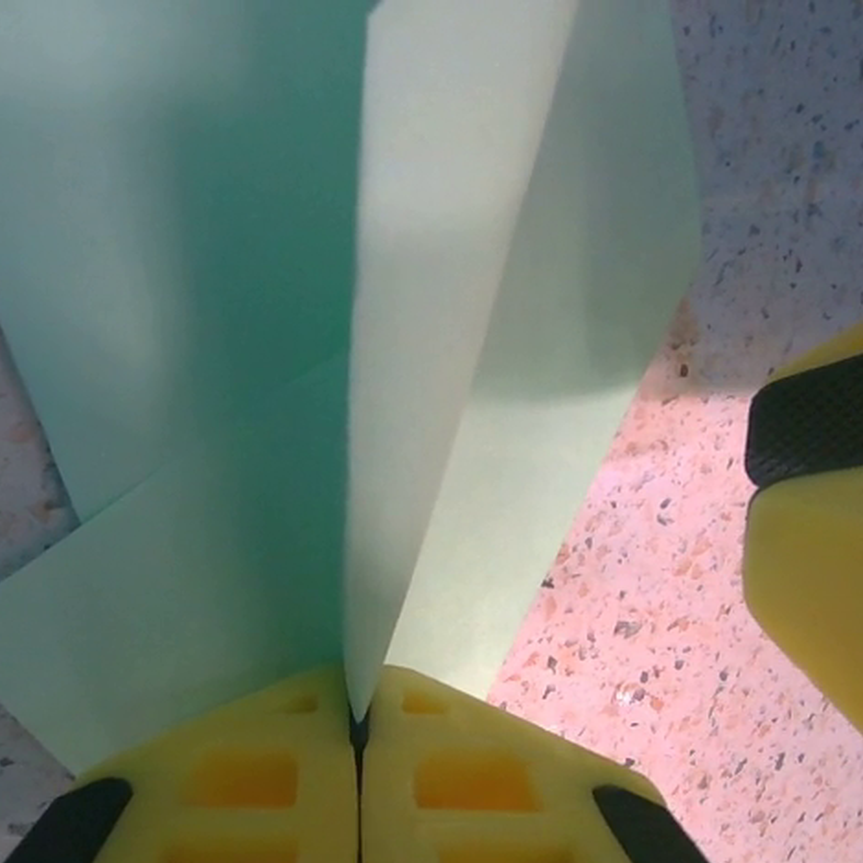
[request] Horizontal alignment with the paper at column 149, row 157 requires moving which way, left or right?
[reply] In this image, the paper at column 149, row 157 sits on the gripper's left.
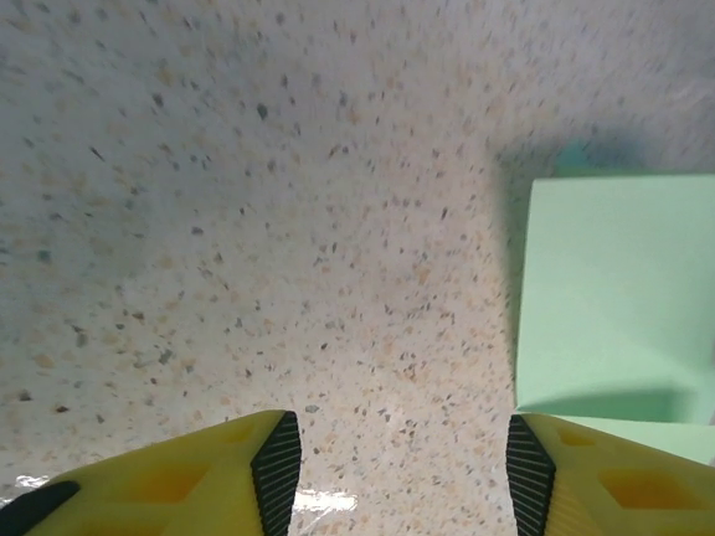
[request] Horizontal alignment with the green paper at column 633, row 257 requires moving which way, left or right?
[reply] In this image, the green paper at column 633, row 257 sits on the gripper's right.
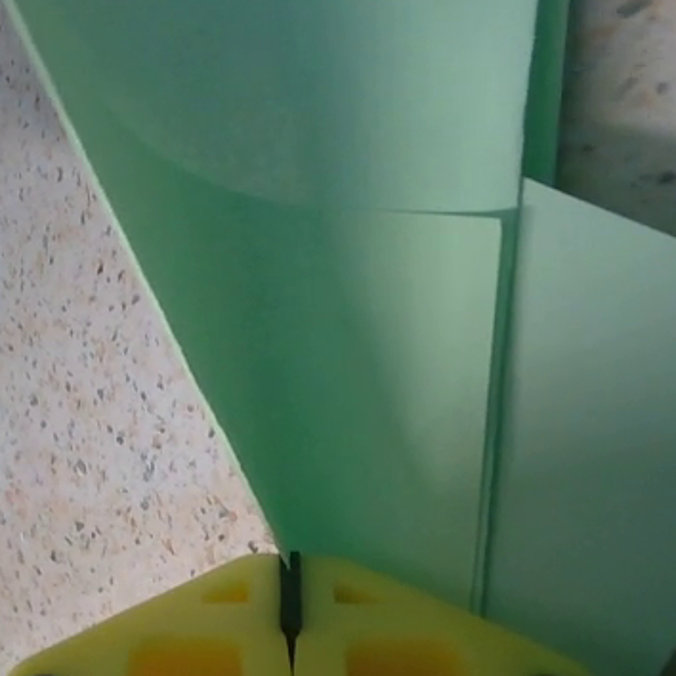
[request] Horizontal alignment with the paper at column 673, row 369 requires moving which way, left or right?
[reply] In this image, the paper at column 673, row 369 sits on the gripper's right.
